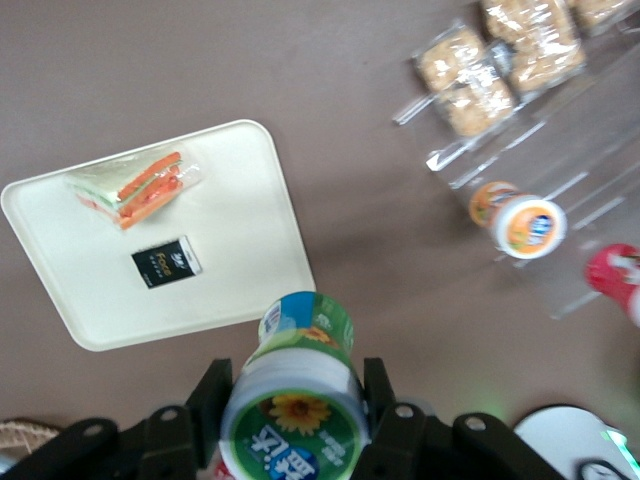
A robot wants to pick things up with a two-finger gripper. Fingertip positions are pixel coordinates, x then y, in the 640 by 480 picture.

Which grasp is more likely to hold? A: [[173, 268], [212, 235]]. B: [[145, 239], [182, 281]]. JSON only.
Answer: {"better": "B", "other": "finger_hits_object"}

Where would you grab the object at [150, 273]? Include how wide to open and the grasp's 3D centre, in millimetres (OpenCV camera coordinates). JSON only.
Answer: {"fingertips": [[151, 232], [179, 285]], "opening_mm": 84, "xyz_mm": [-219, 27, 532]}

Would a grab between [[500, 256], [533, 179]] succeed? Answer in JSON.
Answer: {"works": true}

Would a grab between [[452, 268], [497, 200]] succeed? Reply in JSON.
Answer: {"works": false, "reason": "finger_hits_object"}

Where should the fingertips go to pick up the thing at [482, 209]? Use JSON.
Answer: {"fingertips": [[489, 252], [544, 185]]}

